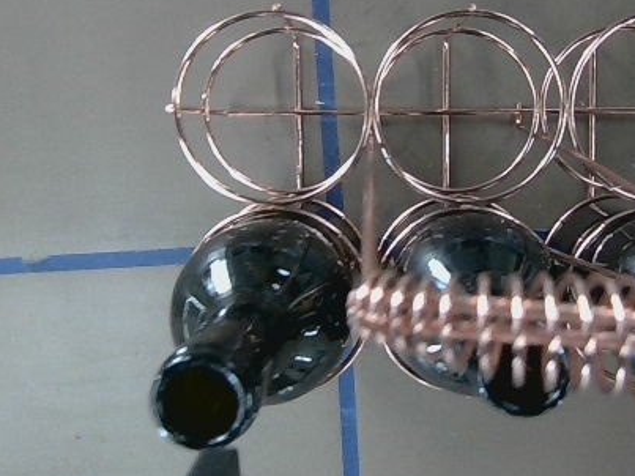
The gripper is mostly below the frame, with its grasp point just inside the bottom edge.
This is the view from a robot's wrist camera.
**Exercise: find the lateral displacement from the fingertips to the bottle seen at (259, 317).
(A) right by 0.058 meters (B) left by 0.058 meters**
B

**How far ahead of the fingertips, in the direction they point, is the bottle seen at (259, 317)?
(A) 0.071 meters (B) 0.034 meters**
A

